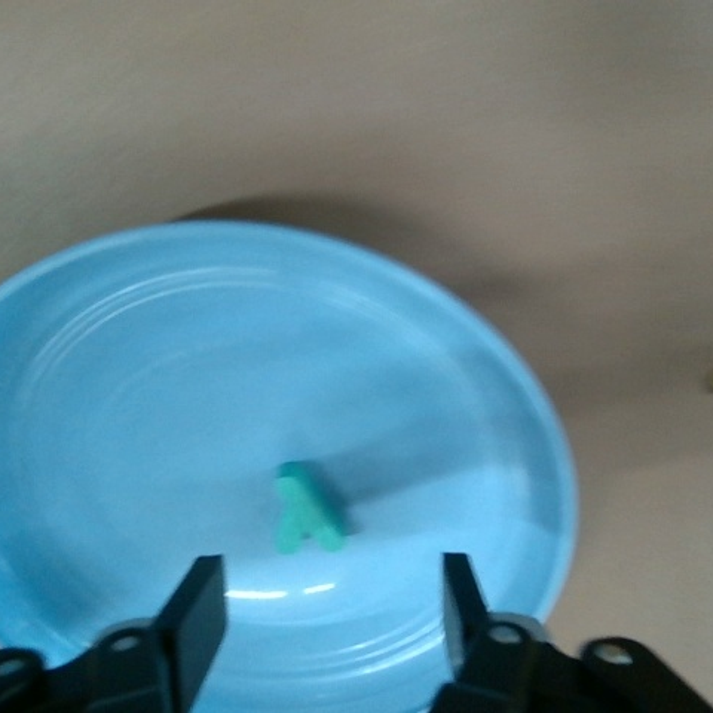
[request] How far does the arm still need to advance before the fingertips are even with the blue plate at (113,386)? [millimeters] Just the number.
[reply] 11
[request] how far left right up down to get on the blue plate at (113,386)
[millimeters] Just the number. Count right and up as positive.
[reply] [-66, 54]
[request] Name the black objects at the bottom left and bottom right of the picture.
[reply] Gripper fingers
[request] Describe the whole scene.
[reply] A round, shiny blue plate sits on a plain beige surface, with a small green piece lying on it. Two black gripper fingers reach in from the bottom of the picture, and the image is slightly blurry.
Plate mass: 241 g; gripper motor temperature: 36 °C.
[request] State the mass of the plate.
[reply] 241 g
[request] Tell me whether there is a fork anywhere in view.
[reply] No, there isn't.
